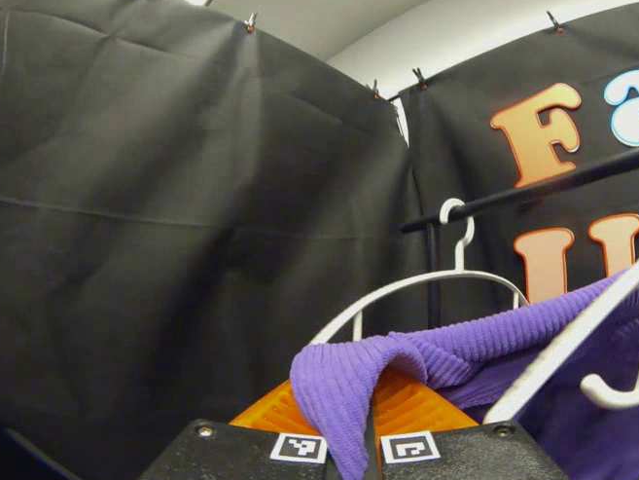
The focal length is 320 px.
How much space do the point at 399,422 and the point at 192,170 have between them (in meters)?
0.51

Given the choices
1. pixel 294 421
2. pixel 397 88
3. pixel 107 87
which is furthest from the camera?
pixel 397 88

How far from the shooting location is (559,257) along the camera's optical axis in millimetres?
534

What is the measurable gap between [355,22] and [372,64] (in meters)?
0.39

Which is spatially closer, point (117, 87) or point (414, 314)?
point (117, 87)

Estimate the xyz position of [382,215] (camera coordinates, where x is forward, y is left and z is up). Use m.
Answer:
(0.792, -0.164, 0.070)

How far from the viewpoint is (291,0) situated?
141.9cm

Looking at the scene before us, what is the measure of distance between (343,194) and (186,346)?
49.9 centimetres

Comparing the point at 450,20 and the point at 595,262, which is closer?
the point at 595,262

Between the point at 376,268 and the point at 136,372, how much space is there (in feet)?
1.86

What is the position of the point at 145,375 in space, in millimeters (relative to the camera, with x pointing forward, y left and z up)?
(374, 265, -237)

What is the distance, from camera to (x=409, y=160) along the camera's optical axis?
3.057ft

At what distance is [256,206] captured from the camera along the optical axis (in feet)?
1.84

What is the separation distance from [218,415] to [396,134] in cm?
98.9

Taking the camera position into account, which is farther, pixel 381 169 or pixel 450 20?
pixel 450 20

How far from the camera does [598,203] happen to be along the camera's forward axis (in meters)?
0.45

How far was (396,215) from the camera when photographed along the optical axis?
2.714 ft

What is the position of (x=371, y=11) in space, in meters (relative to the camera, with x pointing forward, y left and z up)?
(1.523, -0.297, 1.718)

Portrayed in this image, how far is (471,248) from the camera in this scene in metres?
0.74

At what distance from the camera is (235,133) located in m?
0.56

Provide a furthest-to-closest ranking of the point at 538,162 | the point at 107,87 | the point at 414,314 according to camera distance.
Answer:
1. the point at 414,314
2. the point at 538,162
3. the point at 107,87

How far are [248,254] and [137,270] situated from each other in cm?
19.7

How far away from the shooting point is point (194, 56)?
0.51 metres
